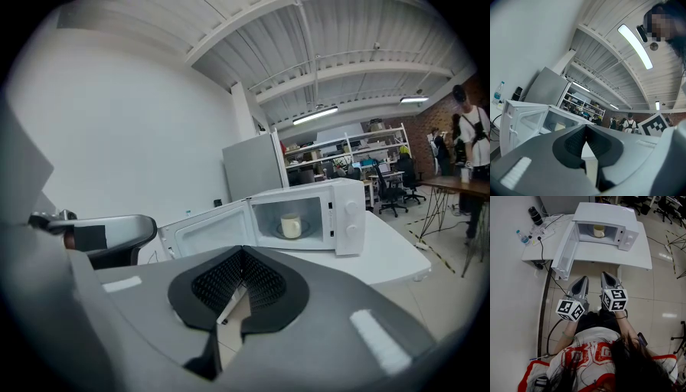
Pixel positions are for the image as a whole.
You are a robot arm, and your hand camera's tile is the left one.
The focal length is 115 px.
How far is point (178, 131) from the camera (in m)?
0.801
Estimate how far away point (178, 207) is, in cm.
73.4
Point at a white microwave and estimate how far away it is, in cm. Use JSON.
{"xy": [346, 215], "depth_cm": 27.0}
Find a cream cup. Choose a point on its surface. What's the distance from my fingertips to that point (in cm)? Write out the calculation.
Where the fingertips would meet: at (237, 247), depth ≈ 10.7 cm
Cream cup: at (290, 226), depth ≈ 43.3 cm
Ahead = object depth − fingertip depth = 43.3 − 10.7 = 32.6 cm
Right of the fingertips ≈ 19.0 cm
Down from the fingertips ≈ 7.8 cm
Distance = √(ahead² + right² + down²) = √(32.6² + 19.0² + 7.8²) = 38.5 cm
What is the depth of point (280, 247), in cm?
43.8
